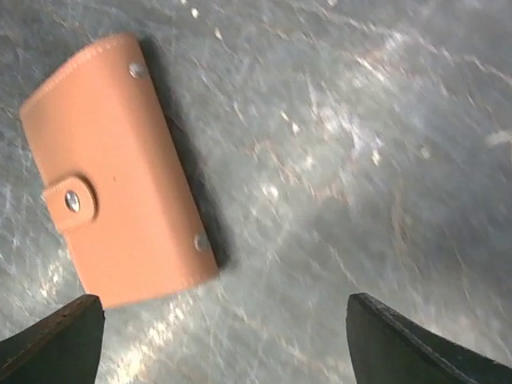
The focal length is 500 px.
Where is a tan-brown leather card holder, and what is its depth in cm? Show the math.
Position in the image: (118, 198)
Endpoints: (69, 60), (153, 297)
Span in pixels = √((153 - 69)² + (297 - 60)²) = 251 px
Physical span ≈ 10.4 cm
Depth = focal length · physical span / span in pixels = 500 · 10.4 / 251 = 20.7 cm
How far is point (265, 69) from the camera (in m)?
0.179
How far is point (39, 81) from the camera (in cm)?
24.6
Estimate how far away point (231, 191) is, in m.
0.201
